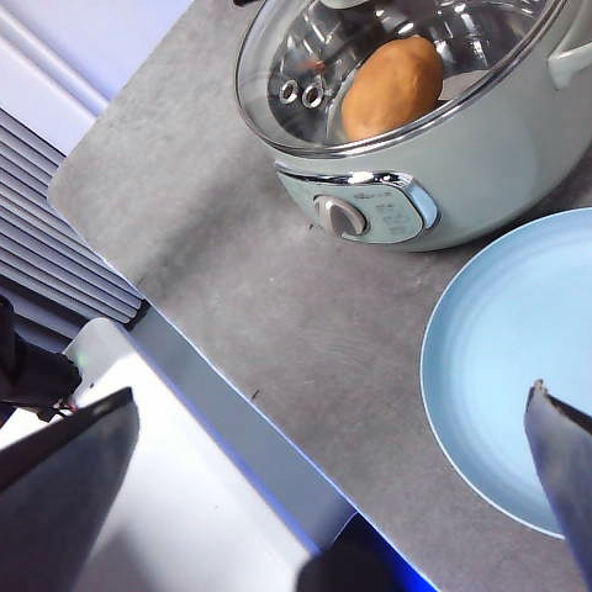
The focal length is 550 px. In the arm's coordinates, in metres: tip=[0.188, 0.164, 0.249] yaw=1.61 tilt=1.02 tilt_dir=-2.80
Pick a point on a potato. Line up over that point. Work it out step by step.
Potato: pixel (391, 86)
Going straight down, the gripper lands at: (513, 551)
Error right in the image: about -0.015 m
Error up in the image: about 0.278 m
Image right, in the arm's axes = (cos(yaw), sin(yaw)) = (cos(1.61), sin(1.61)) = (-0.039, 0.999)
Image up, in the arm's axes = (-sin(yaw), cos(yaw)) = (-0.999, -0.039)
Move = error right * image right + error up * image up = -0.015 * (-0.039, 0.999) + 0.278 * (-0.999, -0.039) = (-0.277, -0.026) m
Target = tip + move = (0.188, 0.164) + (-0.277, -0.026) = (-0.089, 0.138) m
Length of the move = sqrt((-0.277)^2 + (-0.026)^2) = 0.278 m
Lined up before the move (within 0.02 m)? 0.278 >= 0.02, so no
